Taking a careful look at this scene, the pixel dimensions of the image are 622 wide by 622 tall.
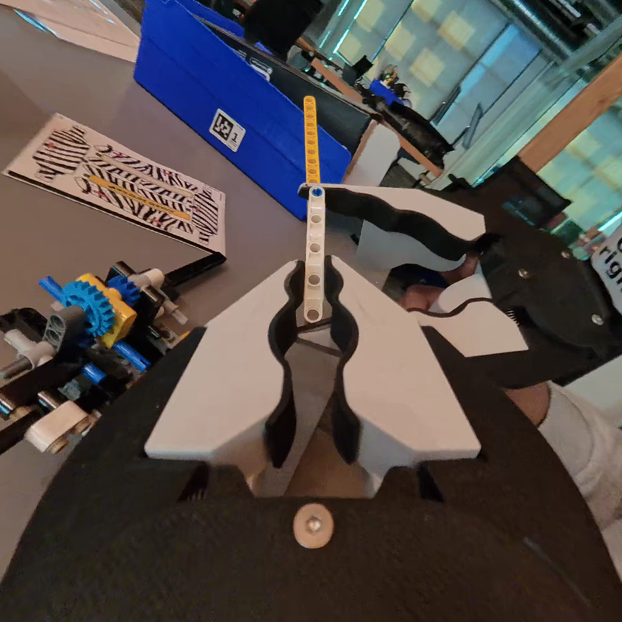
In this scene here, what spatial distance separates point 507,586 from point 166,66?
1.631ft

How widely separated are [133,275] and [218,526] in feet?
0.400

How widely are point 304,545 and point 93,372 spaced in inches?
4.45

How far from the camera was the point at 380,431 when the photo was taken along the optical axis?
68mm

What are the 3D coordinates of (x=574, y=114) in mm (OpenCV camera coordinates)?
(1693, -1267, 2075)

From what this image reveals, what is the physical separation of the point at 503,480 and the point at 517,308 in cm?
12.6

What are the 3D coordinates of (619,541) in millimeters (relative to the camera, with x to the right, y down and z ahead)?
(198, 146, 220)

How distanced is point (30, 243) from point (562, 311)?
281mm

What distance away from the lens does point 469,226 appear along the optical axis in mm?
177

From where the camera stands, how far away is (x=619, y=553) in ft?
0.705

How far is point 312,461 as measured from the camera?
8.37 inches

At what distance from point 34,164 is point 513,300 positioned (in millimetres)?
306

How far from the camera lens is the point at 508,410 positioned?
0.237ft

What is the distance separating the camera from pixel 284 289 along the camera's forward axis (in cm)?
11.1

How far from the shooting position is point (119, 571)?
0.048 meters

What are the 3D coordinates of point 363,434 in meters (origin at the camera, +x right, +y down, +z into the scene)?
(0.011, 0.025, 0.071)

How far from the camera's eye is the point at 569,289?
0.560 feet

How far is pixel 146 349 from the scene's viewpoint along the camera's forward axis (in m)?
0.166
